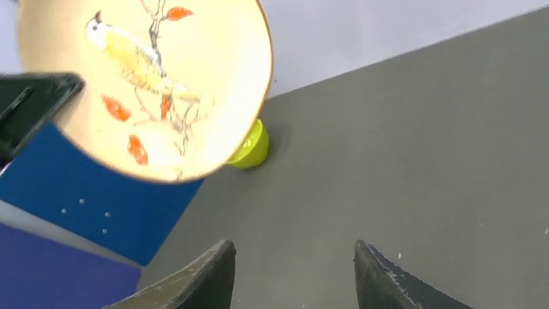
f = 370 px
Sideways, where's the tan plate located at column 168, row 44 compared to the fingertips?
4.2 inches to the left.

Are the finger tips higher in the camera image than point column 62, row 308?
Yes.

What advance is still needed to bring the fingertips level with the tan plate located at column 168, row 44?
8.5 inches.

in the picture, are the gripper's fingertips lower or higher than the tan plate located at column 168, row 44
Lower.

